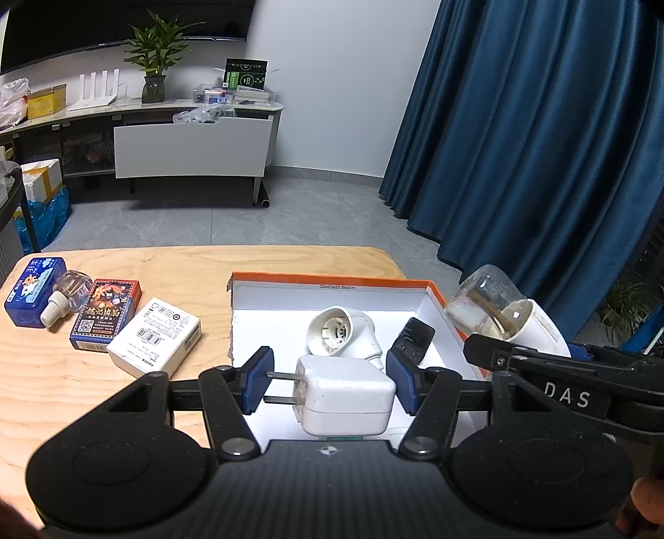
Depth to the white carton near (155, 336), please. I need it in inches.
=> I'd estimate 9.4 inches.
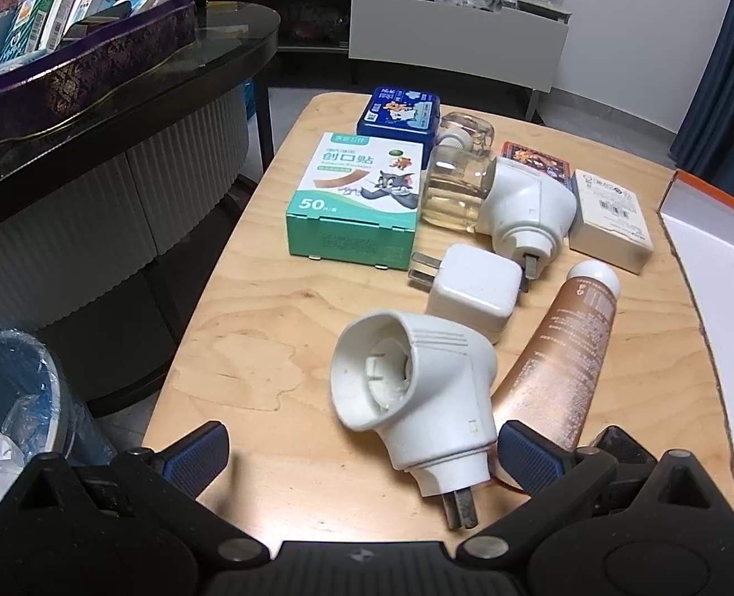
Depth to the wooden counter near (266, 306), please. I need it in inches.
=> I'd estimate 8.8 inches.
